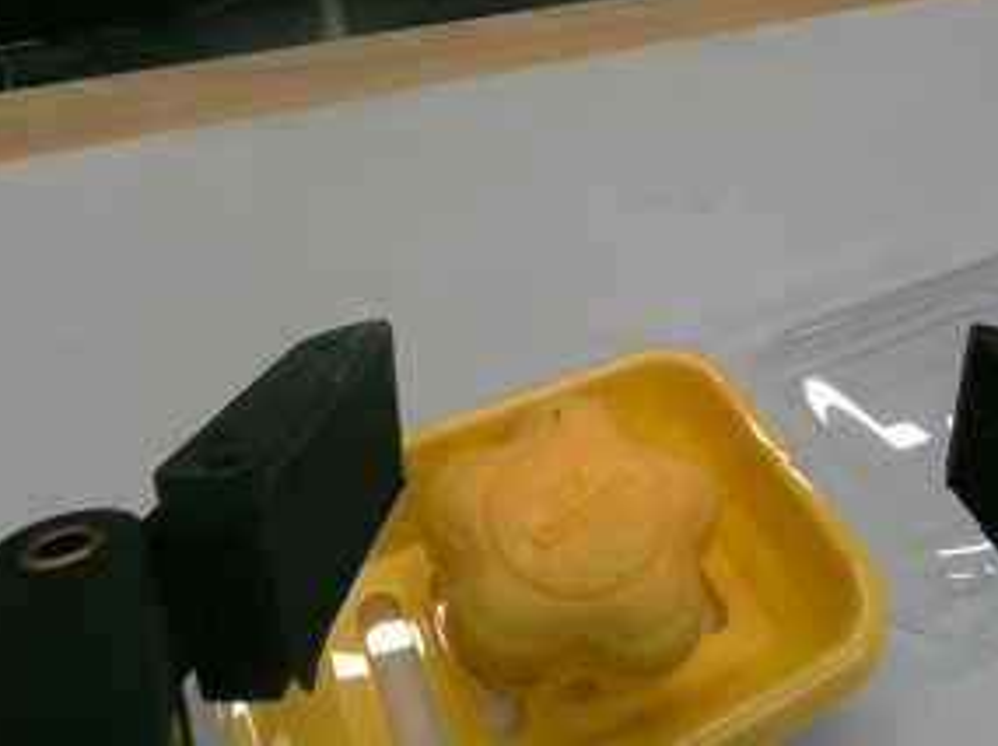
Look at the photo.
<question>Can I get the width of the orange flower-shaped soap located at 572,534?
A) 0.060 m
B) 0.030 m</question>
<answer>A)</answer>
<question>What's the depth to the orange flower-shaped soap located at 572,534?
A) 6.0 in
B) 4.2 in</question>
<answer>A)</answer>
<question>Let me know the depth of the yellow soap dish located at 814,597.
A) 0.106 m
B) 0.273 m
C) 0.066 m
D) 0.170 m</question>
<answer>D)</answer>
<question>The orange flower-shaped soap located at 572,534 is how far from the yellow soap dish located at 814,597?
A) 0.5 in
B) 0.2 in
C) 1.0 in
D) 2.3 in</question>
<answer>D)</answer>
